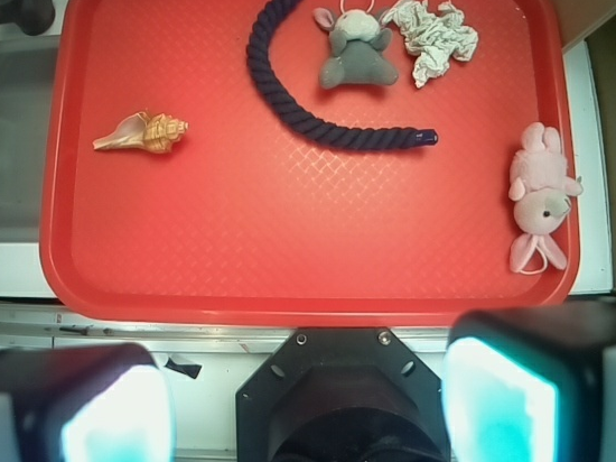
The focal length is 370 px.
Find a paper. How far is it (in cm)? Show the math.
Position in the image: (432, 36)
Edge pixels: (406, 45), (462, 13)
Size in pixels = sqrt((462 - 406)^2 + (45 - 13)^2) = 64 px
Physical size: about 5.4 cm
Depth = focal length * physical size / size in pixels = 370 * 5.4 / 64 = 31.2 cm
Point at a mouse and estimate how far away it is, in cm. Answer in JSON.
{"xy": [354, 52], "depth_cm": 27.0}
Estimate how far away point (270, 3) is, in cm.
28.8
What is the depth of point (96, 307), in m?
0.262
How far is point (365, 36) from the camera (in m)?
0.268
